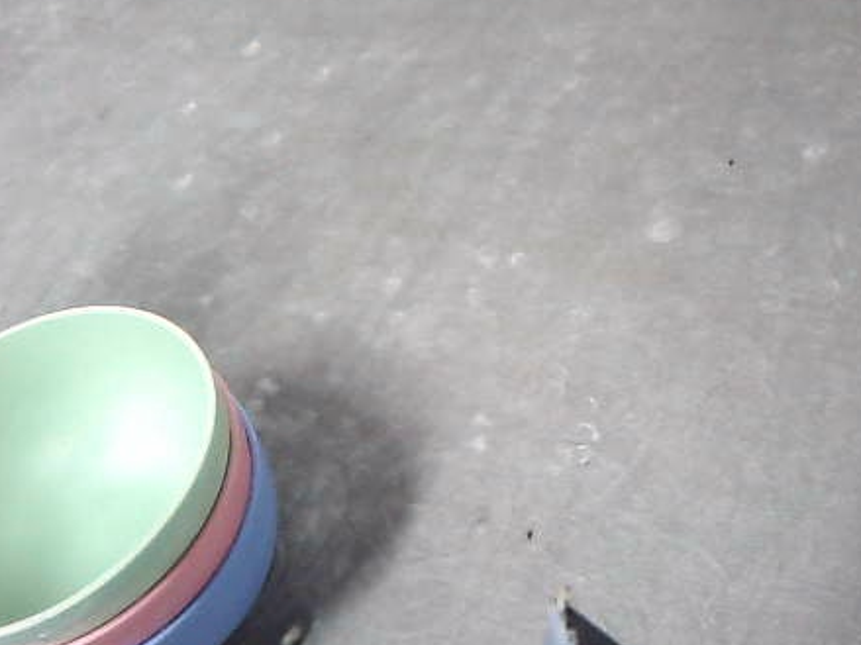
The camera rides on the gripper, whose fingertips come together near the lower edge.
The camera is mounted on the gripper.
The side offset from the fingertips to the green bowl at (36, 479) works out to 179 millimetres to the left.
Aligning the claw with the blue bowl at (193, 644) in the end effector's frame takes 91 millimetres to the left and 118 millimetres down.
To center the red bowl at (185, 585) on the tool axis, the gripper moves 89 millimetres to the left and 86 millimetres down.
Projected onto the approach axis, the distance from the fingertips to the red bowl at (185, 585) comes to 164 millimetres.
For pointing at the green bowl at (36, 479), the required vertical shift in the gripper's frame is down.
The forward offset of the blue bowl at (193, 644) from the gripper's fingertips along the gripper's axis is 174 millimetres.
